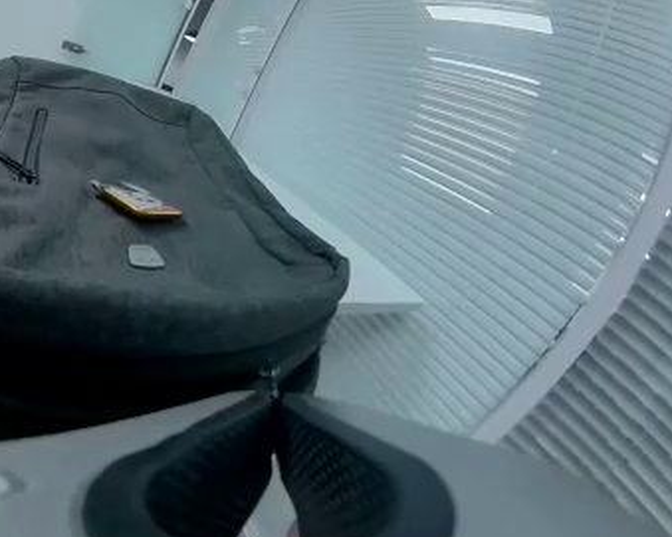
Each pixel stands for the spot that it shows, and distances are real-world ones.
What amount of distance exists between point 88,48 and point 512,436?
327.3 cm

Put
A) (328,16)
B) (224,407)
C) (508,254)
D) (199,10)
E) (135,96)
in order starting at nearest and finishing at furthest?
(224,407), (135,96), (508,254), (328,16), (199,10)

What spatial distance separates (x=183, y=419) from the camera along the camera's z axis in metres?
0.08

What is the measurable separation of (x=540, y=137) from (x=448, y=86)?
20.6 centimetres

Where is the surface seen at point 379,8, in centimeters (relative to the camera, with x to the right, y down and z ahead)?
(14.1, -66.7, 62.6)

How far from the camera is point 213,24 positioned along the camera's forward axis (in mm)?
1343

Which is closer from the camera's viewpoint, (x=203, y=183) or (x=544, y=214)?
(x=203, y=183)

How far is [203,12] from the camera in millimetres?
1915

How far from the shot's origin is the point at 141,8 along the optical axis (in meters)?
1.64

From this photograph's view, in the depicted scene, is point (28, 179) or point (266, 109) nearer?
point (28, 179)

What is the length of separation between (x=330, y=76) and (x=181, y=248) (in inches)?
29.51

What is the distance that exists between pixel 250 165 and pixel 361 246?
0.46 metres

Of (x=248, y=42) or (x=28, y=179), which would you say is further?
(x=248, y=42)

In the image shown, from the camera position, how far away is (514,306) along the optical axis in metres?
0.44

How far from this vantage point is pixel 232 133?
98.2 centimetres

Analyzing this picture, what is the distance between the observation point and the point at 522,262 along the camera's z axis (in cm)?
43.9

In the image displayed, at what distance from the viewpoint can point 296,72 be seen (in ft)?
2.64

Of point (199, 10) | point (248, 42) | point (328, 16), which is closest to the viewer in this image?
point (328, 16)

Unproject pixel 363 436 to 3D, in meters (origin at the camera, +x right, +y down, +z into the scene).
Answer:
(0.008, 0.044, 0.074)

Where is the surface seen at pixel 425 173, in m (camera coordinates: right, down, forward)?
(0.173, -0.178, 0.553)

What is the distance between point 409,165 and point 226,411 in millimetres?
573

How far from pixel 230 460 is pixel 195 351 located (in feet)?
0.12

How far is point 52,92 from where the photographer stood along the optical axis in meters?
0.20
